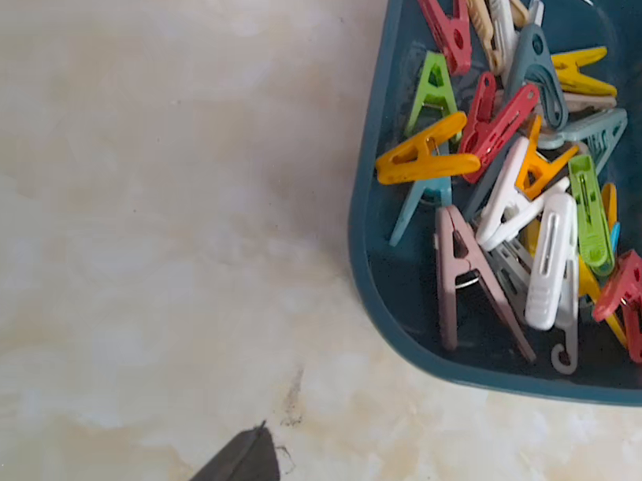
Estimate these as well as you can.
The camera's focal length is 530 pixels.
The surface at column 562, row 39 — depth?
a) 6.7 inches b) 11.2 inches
b

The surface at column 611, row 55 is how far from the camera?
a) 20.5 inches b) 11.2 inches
b

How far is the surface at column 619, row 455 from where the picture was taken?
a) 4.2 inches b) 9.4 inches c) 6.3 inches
b

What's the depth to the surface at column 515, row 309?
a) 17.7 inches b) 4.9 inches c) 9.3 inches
c

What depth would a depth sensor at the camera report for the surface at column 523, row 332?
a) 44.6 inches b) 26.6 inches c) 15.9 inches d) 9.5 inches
d

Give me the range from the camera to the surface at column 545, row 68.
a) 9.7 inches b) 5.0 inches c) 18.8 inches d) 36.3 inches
a

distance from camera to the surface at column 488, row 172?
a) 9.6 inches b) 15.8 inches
a

